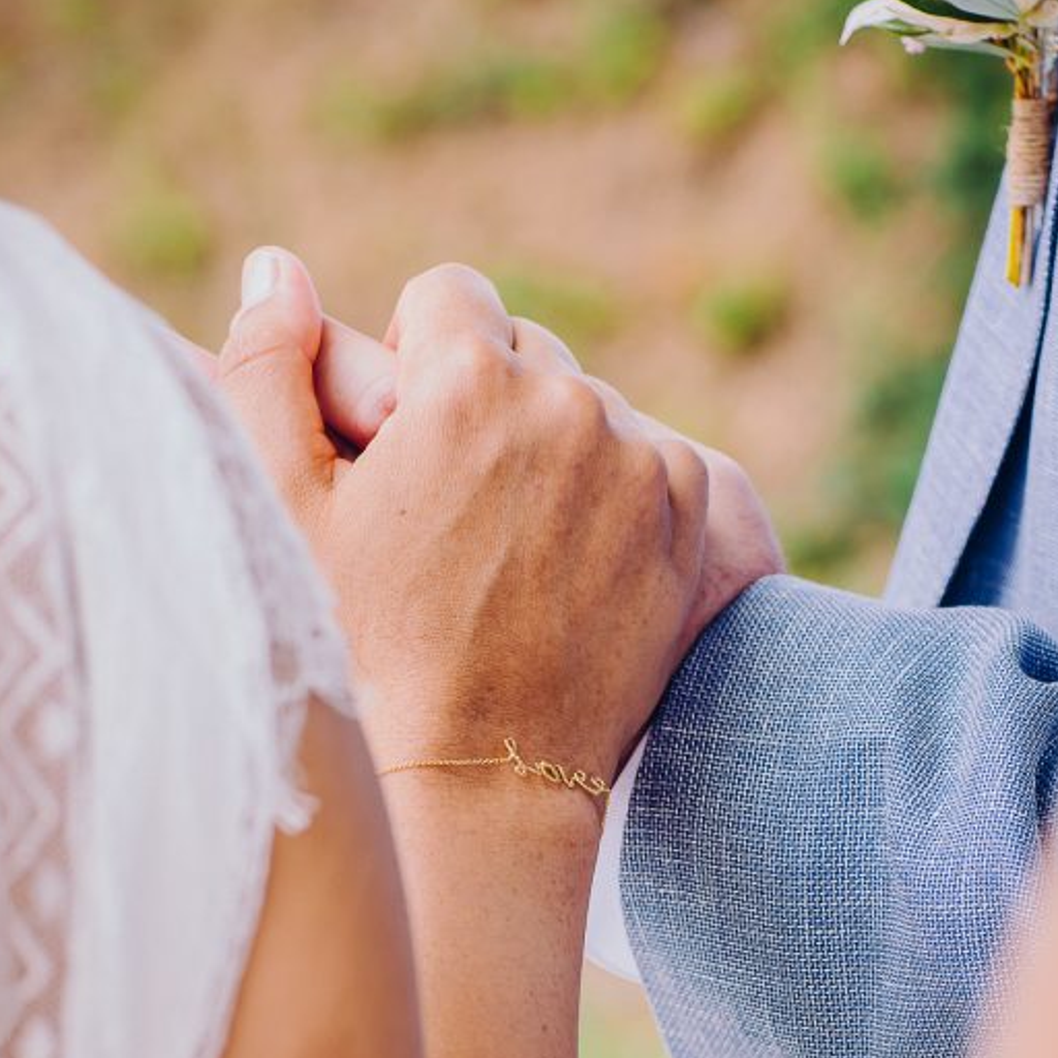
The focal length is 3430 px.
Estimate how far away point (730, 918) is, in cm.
92.1
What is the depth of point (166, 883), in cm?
65.7
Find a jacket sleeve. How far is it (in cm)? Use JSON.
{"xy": [844, 848], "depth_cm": 89.6}
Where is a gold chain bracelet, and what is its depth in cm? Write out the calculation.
Pixel: (517, 767)
Edge pixels: (381, 767), (608, 782)
Size in pixels = sqrt((608 - 381)^2 + (782 - 767)^2) = 227 px
Real size ≈ 5.5 cm
Distance from the camera = focal length * real size / size in pixels = 3430 * 5.5 / 227 = 83.1 cm
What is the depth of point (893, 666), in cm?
91.4
